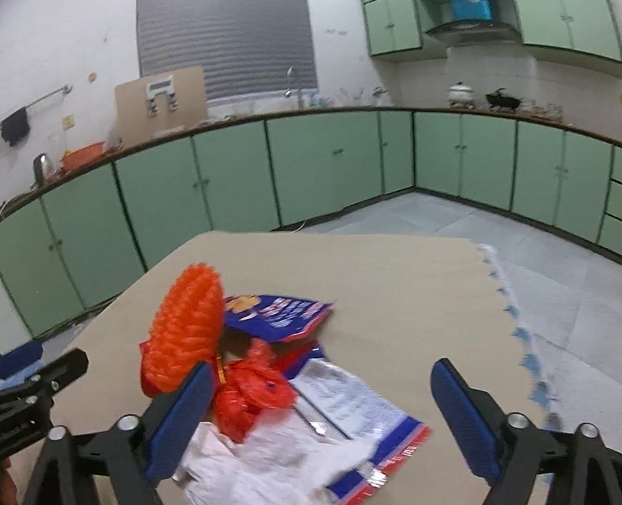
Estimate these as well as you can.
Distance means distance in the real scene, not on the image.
Input: Can you measure the spot at pixel (330,346) to the spot at pixel (494,73)? Use a full sentence.
Output: The estimated distance from the spot at pixel (494,73) to the spot at pixel (330,346) is 2.87 m.
Input: What's the depth to the spot at pixel (410,63)? Use a full sentence.
Output: The distance between the camera and the spot at pixel (410,63) comes out to 2.53 m.
Input: does the spot at pixel (438,146) sit further than 5 m away from the lens
(yes/no)
Output: No
Input: Along the viewing direction, how far away is the spot at pixel (242,108)? Use a full sentence.
Output: The spot at pixel (242,108) has a depth from the camera of 1.55 m.
